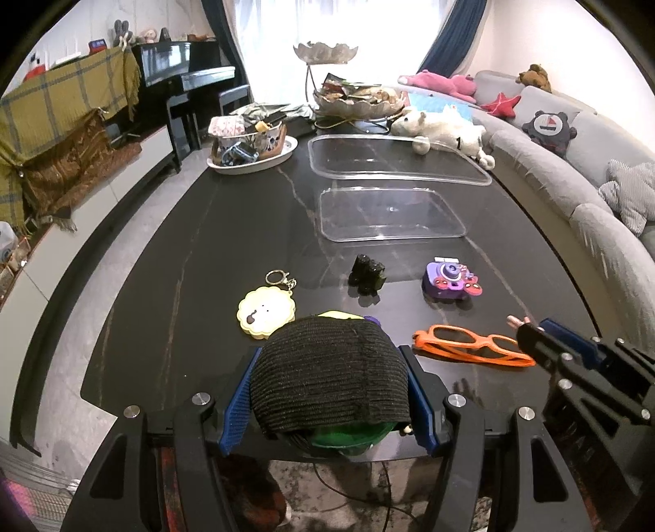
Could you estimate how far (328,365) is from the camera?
2.90 inches

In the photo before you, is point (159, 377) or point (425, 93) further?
point (425, 93)

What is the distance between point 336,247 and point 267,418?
0.254m

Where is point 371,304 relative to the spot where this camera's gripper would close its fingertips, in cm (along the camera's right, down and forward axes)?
(4.4, -1.5, 12.3)

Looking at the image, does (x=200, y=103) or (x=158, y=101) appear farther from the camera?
(x=200, y=103)

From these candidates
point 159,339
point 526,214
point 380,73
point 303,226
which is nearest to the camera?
point 159,339

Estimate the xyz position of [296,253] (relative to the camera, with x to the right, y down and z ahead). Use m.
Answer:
(-0.038, -0.038, 0.302)

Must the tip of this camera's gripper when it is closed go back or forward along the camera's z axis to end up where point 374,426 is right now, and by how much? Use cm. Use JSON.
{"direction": "back", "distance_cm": 6.0}

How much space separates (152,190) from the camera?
131.4 centimetres

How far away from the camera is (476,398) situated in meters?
0.183

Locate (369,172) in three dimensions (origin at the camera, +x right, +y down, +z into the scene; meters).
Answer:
(0.043, -0.115, 0.240)

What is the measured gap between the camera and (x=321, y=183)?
0.840 ft

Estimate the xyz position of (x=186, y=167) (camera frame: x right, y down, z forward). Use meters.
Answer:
(-1.079, -0.896, 1.549)

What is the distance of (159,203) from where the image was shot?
1221mm

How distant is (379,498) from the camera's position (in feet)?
1.320

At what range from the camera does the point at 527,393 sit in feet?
0.581

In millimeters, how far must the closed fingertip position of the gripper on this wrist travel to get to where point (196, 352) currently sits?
157

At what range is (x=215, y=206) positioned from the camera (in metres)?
0.382

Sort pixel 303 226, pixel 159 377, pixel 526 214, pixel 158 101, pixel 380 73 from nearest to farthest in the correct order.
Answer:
pixel 159 377 < pixel 303 226 < pixel 526 214 < pixel 158 101 < pixel 380 73

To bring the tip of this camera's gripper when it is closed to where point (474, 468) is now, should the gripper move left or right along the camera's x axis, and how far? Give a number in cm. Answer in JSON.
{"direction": "right", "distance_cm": 3.6}

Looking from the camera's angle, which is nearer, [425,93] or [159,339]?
[159,339]

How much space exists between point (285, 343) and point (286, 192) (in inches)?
14.48

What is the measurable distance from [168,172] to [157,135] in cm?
36.6

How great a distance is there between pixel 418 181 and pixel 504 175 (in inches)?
47.48

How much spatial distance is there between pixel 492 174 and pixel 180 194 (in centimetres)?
184.1

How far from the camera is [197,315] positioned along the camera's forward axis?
9.62 inches

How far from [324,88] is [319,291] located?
70.9 centimetres
